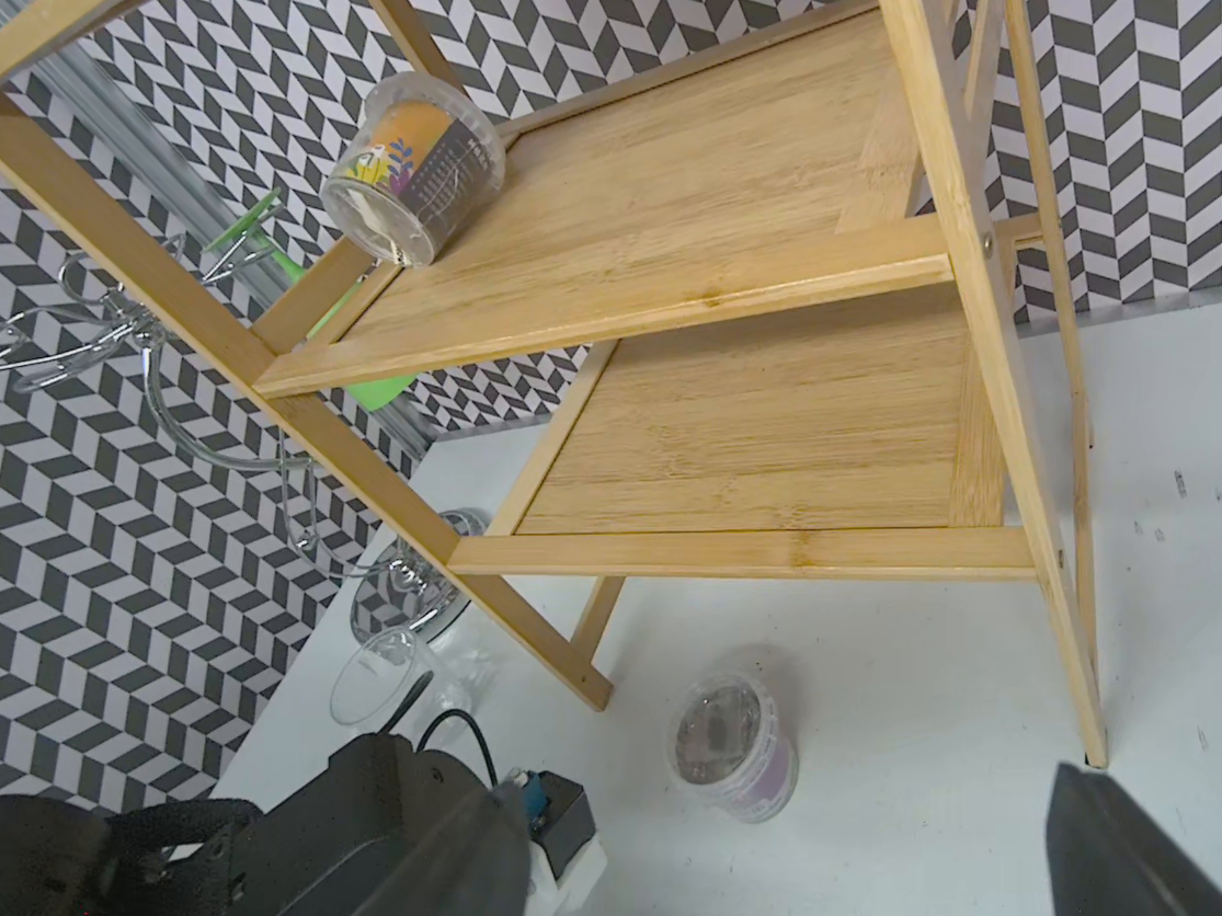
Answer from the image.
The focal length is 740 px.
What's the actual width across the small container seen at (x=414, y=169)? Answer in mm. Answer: A grasp on the small container seen at (x=414, y=169) requires a jaw opening of about 89 millimetres.
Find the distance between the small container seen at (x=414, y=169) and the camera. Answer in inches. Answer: The distance from the camera to the small container seen at (x=414, y=169) is 13.9 inches.
